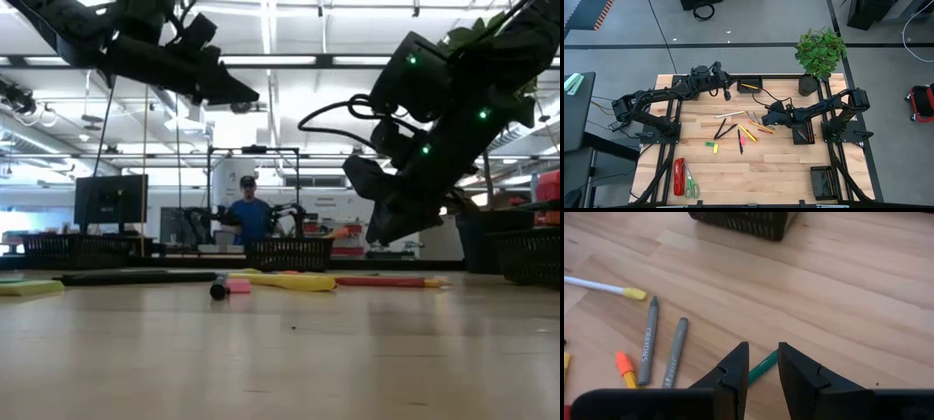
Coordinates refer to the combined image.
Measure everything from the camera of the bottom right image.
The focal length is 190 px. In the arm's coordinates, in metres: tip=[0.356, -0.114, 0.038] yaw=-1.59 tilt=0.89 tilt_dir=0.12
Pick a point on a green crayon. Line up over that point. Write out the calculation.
Green crayon: at (762, 366)
Going straight down, the gripper lands at: (770, 368)
Offset right in the picture: about -0.006 m
Offset up in the picture: about 0.002 m
Picture right, in the arm's axes = (cos(yaw), sin(yaw)) = (cos(-1.59), sin(-1.59)) = (-0.019, -1.000)
Picture up, in the arm's axes = (-sin(yaw), cos(yaw)) = (1.000, -0.019)
Move = offset right * picture right + offset up * picture up = -0.006 * (-0.019, -1.000) + 0.002 * (1.000, -0.019) = (0.002, 0.006) m
New position = tip + move = (0.356, -0.114) + (0.002, 0.006) = (0.358, -0.108) m
Length of the move = sqrt(0.002^2 + 0.006^2) = 0.006 m
Lined up before moving (within 0.02 m)? 0.006 < 0.02, so yes
